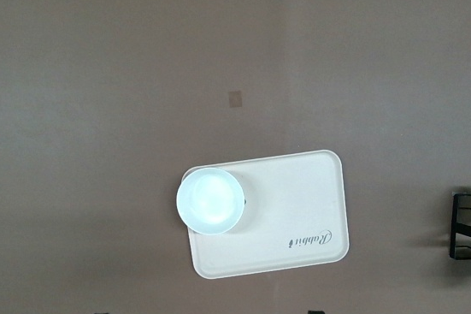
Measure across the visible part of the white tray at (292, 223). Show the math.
Real span ≈ 21.7 cm
Opposite edges: (259, 159), (274, 269)
Apparent span = √((274 − 259)² + (269 − 159)²) = 111 px
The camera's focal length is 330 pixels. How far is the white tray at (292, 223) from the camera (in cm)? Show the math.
Distance from the camera = focal length × real span / apparent span = 330 × 21.7 / 111 = 64.5 cm
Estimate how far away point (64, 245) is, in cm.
64.0
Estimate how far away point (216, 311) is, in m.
0.66
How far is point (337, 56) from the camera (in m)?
0.61
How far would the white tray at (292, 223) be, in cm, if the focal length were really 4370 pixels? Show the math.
Distance from the camera = focal length × real span / apparent span = 4370 × 21.7 / 111 = 854.3 cm
